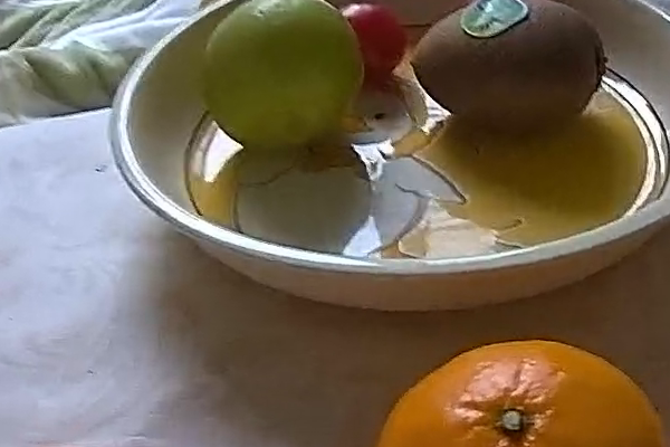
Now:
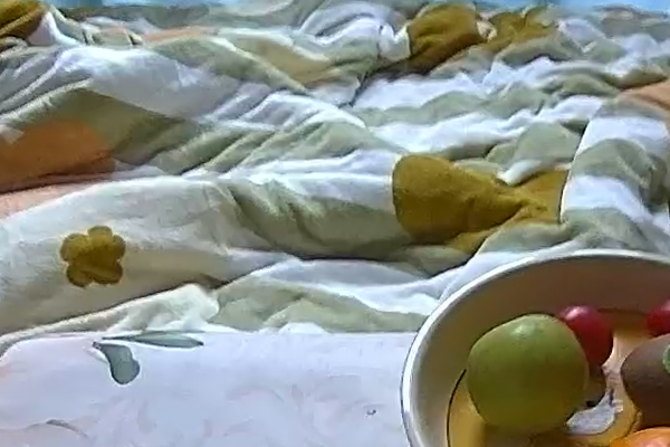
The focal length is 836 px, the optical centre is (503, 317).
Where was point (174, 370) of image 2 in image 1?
out of view
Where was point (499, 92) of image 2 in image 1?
out of view
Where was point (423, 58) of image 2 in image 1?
out of view
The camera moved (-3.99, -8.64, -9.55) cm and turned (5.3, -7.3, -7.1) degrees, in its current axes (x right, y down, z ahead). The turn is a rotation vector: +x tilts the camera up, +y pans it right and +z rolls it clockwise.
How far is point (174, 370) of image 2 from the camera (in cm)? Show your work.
In image 1: out of view, so can't triangulate
Depth by eye ≈ 39.7 cm
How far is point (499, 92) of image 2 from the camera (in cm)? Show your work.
In image 1: out of view, so can't triangulate
Depth by eye ≈ 104.1 cm
